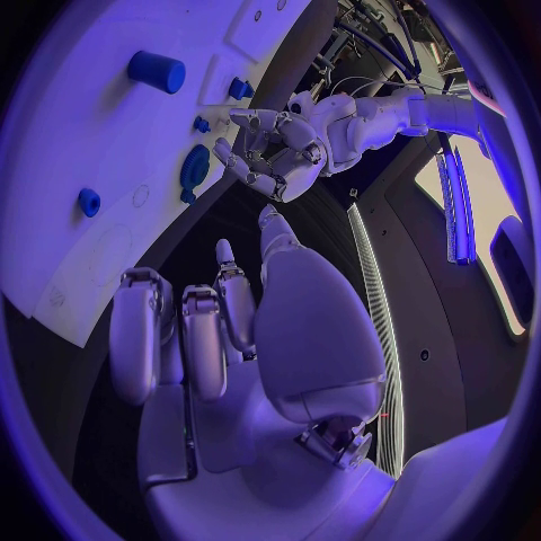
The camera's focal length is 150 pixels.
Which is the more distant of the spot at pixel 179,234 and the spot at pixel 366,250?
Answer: The more distant is the spot at pixel 366,250.
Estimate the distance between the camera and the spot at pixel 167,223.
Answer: Looks like 0.7 feet.
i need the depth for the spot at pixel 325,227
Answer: Estimated at 5.7 feet.
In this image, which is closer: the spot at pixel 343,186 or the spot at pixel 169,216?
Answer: Pretty sure it's the spot at pixel 169,216.
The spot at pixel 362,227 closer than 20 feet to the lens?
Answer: yes
